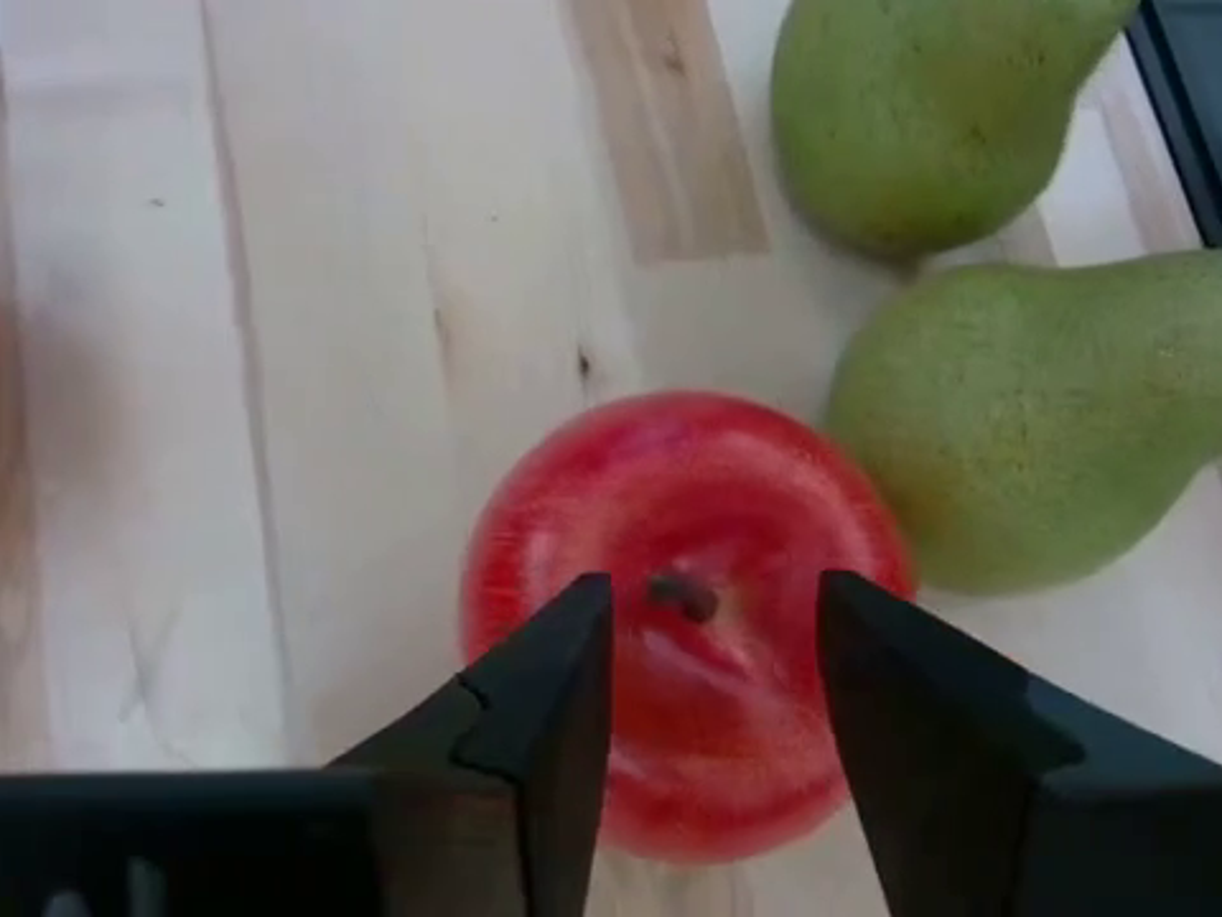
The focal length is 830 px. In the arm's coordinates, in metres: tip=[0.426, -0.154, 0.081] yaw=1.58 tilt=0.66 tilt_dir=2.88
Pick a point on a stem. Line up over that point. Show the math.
Stem: at (678, 589)
Going straight down, the gripper lands at: (694, 618)
Error right in the picture ≈ -0.003 m
Error up in the picture ≈ 0.004 m
Picture right, in the arm's axes = (cos(yaw), sin(yaw)) = (cos(1.58), sin(1.58)) = (-0.009, 1.000)
Picture up, in the arm's axes = (-sin(yaw), cos(yaw)) = (-1.000, -0.009)
Move = error right × picture right + error up × picture up = -0.003 × (-0.009, 1.000) + 0.004 × (-1.000, -0.009) = (-0.004, -0.003) m
Goal = tip + move = (0.426, -0.154) + (-0.004, -0.003) = (0.422, -0.157) m
Length of the move = √((-0.004)² + (-0.003)²) = 0.005 m
Lined up before the move (within 0.02 m)? 0.005 < 0.02, so yes
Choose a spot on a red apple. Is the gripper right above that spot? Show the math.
Red apple: at (686, 492)
Going straight down, the gripper lands at: (694, 618)
Error right in the picture ≈ -0.002 m
Error up in the picture ≈ 0.018 m
Picture right, in the arm's axes = (cos(yaw), sin(yaw)) = (cos(1.58), sin(1.58)) = (-0.009, 1.000)
Picture up, in the arm's axes = (-sin(yaw), cos(yaw)) = (-1.000, -0.009)
Move = error right × picture right + error up × picture up = -0.002 × (-0.009, 1.000) + 0.018 × (-1.000, -0.009) = (-0.018, -0.002) m
Goal = tip + move = (0.426, -0.154) + (-0.018, -0.002) = (0.408, -0.156) m
Length of the move = √((-0.018)² + (-0.002)²) = 0.018 m
Lined up (within 0.02 m)? 0.018 < 0.02, so yes
